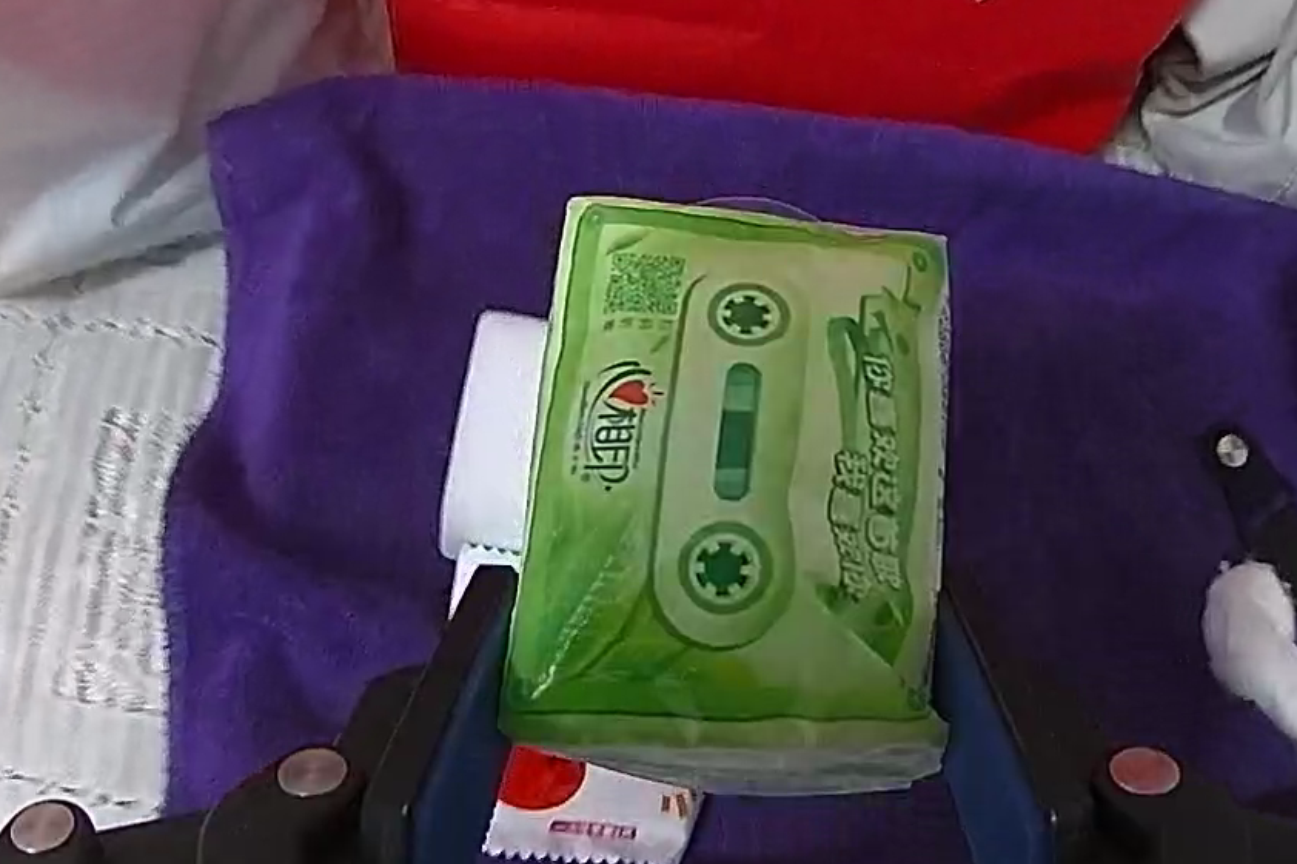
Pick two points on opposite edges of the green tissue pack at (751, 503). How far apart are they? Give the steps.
True size ≈ 4.6 cm
Edge pixels: (534, 477), (940, 527)
Apparent size = √((940 − 534)² + (527 − 477)²) = 409 px
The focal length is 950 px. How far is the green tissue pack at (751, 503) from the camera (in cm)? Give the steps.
Depth = focal length × true size / apparent size = 950 × 4.6 / 409 = 10.7 cm
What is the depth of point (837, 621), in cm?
9.9
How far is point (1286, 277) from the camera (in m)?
0.280
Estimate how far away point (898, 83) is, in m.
0.256
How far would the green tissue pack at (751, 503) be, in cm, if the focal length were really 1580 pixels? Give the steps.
Depth = focal length × true size / apparent size = 1580 × 4.6 / 409 = 17.8 cm
